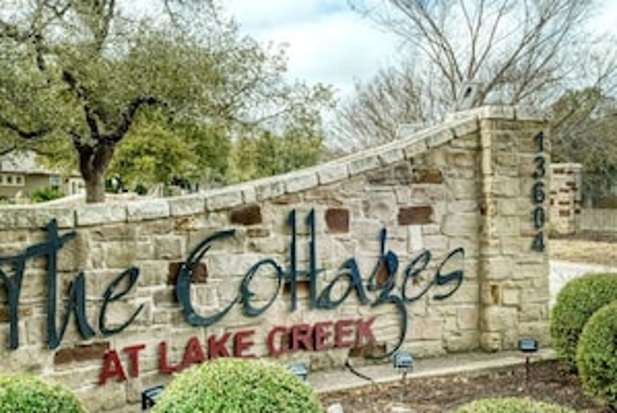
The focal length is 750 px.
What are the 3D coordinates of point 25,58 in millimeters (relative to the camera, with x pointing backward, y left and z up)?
(-14433, 5346, 2799)

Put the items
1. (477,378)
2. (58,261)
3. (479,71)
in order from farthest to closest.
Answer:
(479,71)
(477,378)
(58,261)

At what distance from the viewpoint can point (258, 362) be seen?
3.38 metres

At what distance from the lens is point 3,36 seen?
12780mm

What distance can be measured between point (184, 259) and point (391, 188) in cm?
191

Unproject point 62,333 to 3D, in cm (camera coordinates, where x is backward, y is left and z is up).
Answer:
(-443, 143, -74)

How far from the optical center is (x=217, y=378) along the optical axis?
3155 millimetres

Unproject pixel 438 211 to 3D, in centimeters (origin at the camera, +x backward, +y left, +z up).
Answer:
(-628, -111, -4)

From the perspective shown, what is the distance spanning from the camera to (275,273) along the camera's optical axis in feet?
18.0

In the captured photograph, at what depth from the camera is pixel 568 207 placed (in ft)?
70.2

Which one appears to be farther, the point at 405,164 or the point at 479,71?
the point at 479,71

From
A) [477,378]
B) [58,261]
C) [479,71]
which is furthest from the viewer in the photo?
[479,71]

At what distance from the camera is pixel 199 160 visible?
26.4 meters

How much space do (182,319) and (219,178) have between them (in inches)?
1377

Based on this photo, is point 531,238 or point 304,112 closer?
point 531,238

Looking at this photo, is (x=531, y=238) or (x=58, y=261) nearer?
(x=58, y=261)

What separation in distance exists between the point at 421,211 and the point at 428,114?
50.0 ft

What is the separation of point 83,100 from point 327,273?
569 inches

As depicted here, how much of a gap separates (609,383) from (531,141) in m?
2.48

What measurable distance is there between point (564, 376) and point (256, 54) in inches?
653

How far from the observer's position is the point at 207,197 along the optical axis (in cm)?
506

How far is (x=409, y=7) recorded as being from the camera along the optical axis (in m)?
19.1

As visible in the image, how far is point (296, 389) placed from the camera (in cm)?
317
